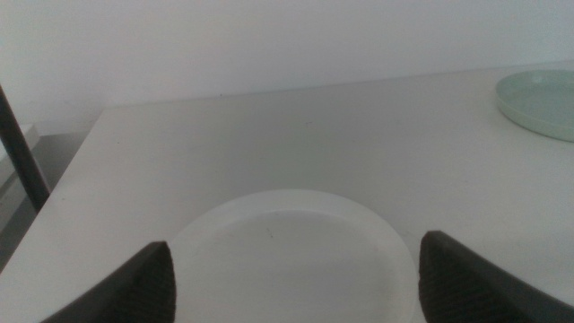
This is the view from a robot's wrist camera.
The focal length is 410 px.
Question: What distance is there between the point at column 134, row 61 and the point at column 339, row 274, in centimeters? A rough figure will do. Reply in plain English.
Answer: A straight line from the point at column 134, row 61 to the point at column 339, row 274 would be 44 centimeters long.

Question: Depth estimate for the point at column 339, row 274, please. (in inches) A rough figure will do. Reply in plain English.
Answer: The camera sees the point at column 339, row 274 at a depth of 12 inches.

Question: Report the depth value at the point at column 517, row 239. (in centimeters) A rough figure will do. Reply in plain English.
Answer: The distance between the lens and the point at column 517, row 239 is 32 centimeters.

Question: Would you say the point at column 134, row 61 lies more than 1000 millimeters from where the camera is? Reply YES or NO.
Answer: NO

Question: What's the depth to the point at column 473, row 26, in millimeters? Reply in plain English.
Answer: The depth of the point at column 473, row 26 is 609 millimeters.

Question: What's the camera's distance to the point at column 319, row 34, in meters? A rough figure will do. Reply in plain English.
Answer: From where the picture was taken, the point at column 319, row 34 is about 0.59 meters away.

